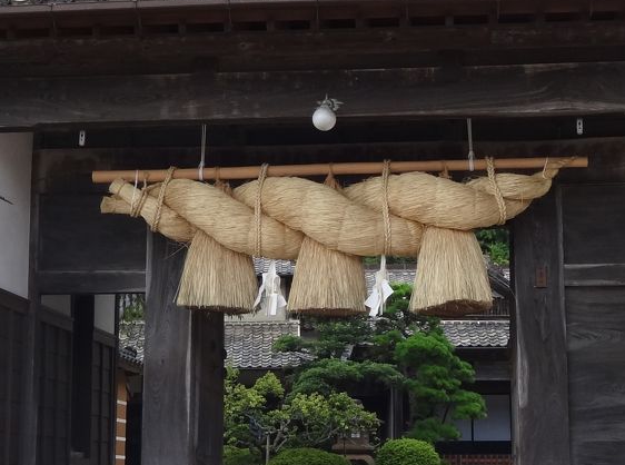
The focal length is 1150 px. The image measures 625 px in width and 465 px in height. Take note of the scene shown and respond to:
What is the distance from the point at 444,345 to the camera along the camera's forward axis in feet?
68.4

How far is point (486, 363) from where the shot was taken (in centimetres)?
2404

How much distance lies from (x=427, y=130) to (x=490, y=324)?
53.3ft

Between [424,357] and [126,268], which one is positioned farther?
[424,357]

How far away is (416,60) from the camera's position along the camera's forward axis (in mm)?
7670

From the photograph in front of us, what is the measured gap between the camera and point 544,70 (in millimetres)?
7594

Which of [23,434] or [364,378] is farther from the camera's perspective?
[364,378]

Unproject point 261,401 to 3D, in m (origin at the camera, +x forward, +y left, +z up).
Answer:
(19.05, 0.84, -2.79)

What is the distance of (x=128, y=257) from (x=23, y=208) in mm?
888

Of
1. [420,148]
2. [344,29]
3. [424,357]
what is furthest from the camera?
[424,357]

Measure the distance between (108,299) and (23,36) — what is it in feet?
14.6

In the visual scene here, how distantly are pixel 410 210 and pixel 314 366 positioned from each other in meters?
13.6

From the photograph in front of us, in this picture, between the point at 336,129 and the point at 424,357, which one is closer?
the point at 336,129

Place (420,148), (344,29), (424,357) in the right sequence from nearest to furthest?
1. (344,29)
2. (420,148)
3. (424,357)

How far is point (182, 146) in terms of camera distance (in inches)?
354

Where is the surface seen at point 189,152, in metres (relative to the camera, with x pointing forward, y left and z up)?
(8.92, 0.95, 0.62)

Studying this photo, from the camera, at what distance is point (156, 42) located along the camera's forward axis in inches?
299

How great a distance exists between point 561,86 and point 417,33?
1009 mm

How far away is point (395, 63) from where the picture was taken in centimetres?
768

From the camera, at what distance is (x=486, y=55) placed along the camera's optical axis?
25.1 ft

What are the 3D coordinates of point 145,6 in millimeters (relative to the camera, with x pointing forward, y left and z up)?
(7169, 1042, 1409)

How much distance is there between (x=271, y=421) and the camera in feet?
62.4

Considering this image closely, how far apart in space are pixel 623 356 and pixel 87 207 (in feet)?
13.9
